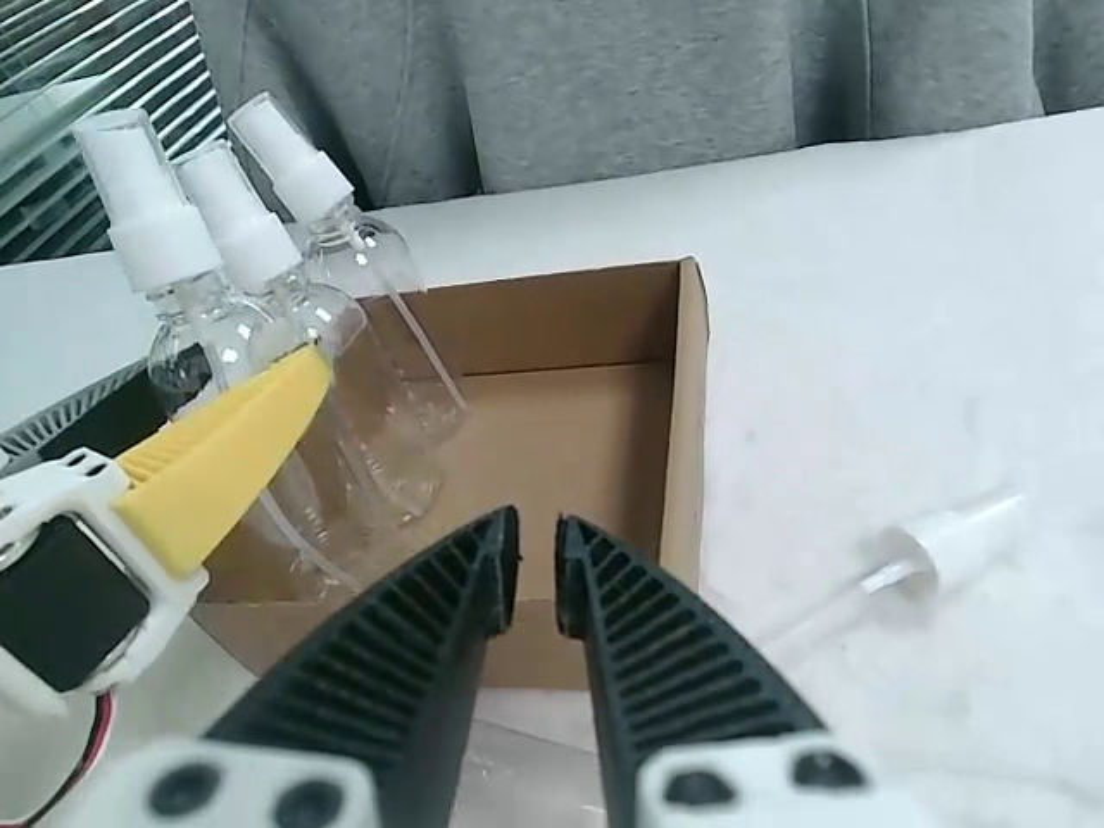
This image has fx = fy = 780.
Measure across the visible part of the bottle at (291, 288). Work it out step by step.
Real span: about 15.7 cm
Opposite edges: (200, 148), (432, 502)
Apparent span = sqrt((432 - 200)^2 + (502 - 148)^2) = 423 px
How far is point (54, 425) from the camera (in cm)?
20.8
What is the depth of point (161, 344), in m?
0.210
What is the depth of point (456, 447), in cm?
34.5
